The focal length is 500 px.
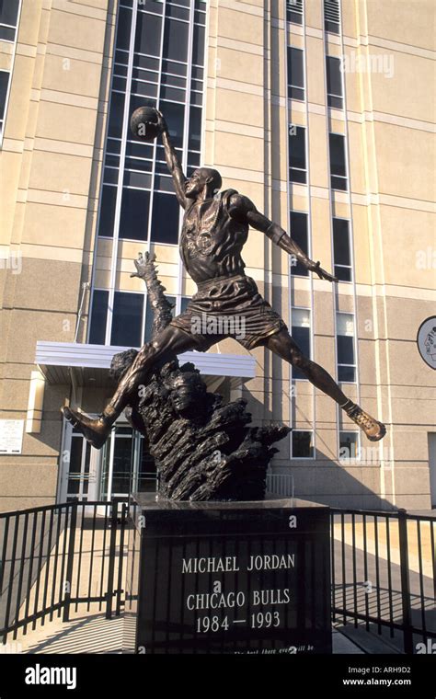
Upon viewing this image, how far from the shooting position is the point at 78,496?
1535 centimetres

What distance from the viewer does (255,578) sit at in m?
3.62

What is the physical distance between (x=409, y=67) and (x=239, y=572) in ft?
76.9

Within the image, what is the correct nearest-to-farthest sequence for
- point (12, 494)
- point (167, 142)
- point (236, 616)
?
1. point (236, 616)
2. point (167, 142)
3. point (12, 494)

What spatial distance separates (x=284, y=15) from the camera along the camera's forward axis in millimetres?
20312

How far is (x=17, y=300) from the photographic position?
1503cm

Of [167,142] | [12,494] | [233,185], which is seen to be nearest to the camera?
[167,142]

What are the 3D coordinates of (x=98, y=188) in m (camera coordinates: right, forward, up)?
(-3.97, 16.62, 5.38)

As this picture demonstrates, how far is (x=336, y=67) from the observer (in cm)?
2070

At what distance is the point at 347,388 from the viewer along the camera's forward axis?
17734 millimetres

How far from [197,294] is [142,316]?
1172cm

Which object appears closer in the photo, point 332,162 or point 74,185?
point 74,185

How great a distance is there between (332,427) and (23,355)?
10.4m

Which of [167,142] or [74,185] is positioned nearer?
[167,142]

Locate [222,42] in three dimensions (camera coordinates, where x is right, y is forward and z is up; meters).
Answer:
(0.16, 18.86, 11.60)

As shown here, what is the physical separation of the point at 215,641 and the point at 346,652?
5.64ft

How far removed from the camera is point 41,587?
7.11 meters

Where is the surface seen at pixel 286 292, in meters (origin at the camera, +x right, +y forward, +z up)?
(2.45, 17.83, 2.05)

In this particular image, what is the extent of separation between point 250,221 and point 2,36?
17111 mm

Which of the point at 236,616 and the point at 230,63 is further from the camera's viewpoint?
the point at 230,63

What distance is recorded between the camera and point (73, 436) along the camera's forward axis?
51.7ft

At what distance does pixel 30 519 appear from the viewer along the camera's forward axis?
1265 centimetres

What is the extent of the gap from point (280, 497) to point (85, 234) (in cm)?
1341
